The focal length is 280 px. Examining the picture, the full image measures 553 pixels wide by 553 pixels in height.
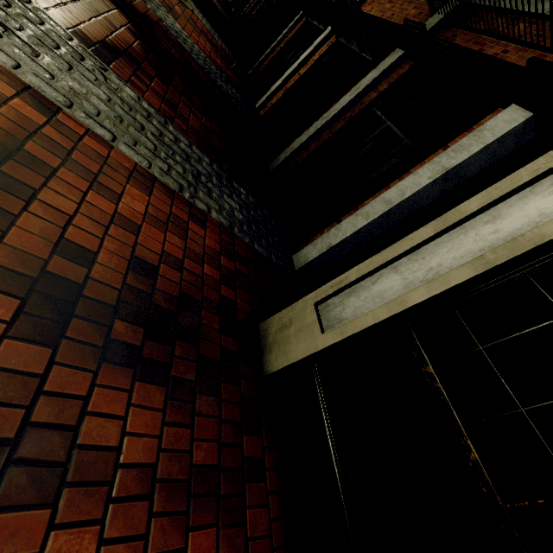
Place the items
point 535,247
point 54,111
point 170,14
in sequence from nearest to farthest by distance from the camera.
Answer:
point 535,247
point 54,111
point 170,14

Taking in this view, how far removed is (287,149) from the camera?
19.7 ft

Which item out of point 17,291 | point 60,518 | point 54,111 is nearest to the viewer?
point 60,518

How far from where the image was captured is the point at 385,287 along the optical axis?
6.62ft

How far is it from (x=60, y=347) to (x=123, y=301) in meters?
0.43

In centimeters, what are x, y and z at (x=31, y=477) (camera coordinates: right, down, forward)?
(-91, 75, 103)

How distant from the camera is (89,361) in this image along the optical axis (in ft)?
4.50

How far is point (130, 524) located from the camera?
46.3 inches

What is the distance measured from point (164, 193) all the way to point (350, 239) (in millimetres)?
2379

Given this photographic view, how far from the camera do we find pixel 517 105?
294cm

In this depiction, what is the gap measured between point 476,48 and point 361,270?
4.23 m

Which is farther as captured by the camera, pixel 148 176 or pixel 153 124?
pixel 153 124

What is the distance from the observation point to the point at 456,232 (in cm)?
186

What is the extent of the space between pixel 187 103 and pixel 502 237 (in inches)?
177

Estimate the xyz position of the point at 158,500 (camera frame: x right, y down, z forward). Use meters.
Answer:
(-0.55, 1.05, 1.30)

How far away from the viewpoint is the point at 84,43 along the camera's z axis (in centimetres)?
288

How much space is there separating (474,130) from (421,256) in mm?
2537

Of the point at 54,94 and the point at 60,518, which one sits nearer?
the point at 60,518

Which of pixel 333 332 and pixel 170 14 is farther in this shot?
pixel 170 14

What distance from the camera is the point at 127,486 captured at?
1.24 m

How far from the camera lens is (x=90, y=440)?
1216mm

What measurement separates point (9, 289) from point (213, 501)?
148 cm

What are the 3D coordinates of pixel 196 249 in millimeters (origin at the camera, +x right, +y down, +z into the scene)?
(-728, -248, 2518)
